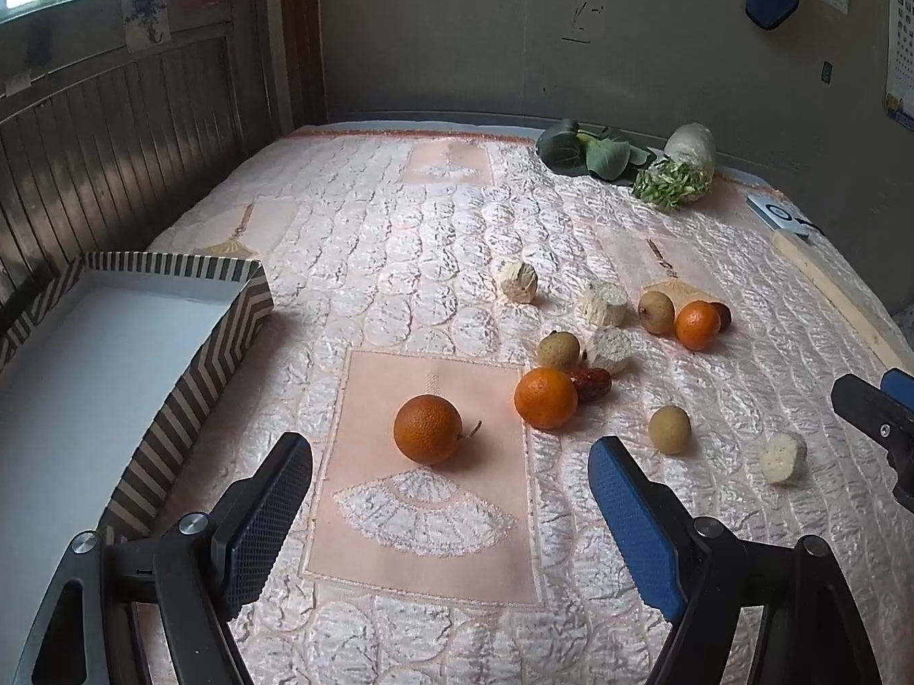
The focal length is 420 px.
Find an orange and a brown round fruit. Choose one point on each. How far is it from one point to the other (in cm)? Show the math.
Orange: pixel (546, 397), depth ≈ 19.3 cm
Brown round fruit: pixel (425, 425), depth ≈ 17.6 cm
Offset across the image ≈ 5.7 cm
Depth offset = 19.3 − 17.6 = 1.7 cm
Straight-line distance = √(offset across the image² + depth offset²) = √(5.7² + 1.7²) = 5.9 cm
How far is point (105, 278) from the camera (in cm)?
27.5
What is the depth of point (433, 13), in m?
0.572
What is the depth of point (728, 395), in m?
0.222
